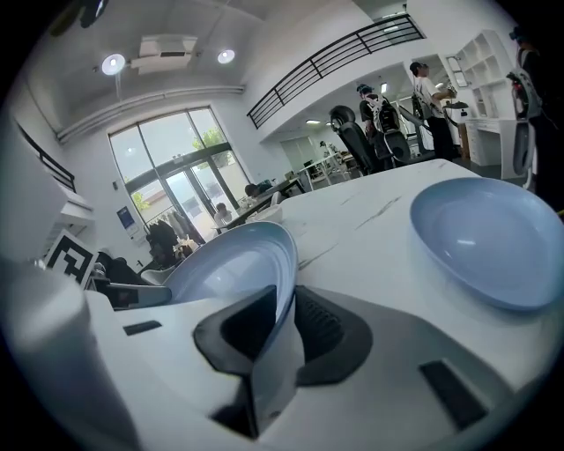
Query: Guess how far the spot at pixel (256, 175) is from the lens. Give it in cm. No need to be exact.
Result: Approx. 463 centimeters
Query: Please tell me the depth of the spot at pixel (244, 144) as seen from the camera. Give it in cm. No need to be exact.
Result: Approx. 431 centimeters
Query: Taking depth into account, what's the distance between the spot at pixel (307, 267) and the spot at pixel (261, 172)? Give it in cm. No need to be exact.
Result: Approx. 511 centimeters
